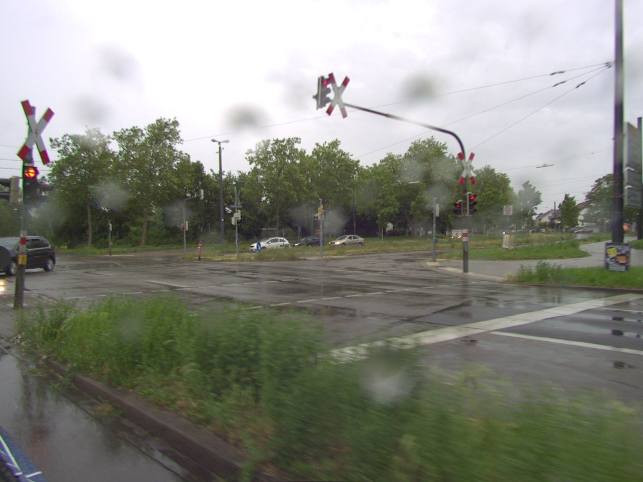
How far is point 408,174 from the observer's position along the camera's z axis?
65.0m

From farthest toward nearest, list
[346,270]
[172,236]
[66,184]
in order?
[172,236] > [66,184] > [346,270]

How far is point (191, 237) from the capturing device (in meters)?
51.5

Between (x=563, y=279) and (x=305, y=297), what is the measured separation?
8.01 meters

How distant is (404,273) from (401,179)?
56.5m

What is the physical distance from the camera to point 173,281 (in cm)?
1367

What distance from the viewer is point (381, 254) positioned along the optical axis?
28.8m

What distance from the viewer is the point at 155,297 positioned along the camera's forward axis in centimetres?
1011

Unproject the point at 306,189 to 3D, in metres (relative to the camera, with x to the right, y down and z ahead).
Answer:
(-1.72, -5.80, 46.27)

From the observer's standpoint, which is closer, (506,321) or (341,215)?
(506,321)

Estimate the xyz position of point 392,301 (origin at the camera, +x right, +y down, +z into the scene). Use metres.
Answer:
(1.62, 1.33, 9.20)

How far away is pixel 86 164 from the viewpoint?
152 feet

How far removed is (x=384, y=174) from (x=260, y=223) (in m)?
20.1

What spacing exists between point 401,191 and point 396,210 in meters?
21.4

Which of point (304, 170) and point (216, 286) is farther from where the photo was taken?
point (304, 170)

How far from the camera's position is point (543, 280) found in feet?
40.7

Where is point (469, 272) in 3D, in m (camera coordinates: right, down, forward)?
(5.70, 1.20, 15.46)

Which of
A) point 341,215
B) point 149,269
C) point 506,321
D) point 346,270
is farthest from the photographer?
point 341,215

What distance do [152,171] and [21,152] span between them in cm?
3988

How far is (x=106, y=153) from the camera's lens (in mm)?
50840

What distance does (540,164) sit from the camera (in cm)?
4300

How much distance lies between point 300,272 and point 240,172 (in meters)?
47.1

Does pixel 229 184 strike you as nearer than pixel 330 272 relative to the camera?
No
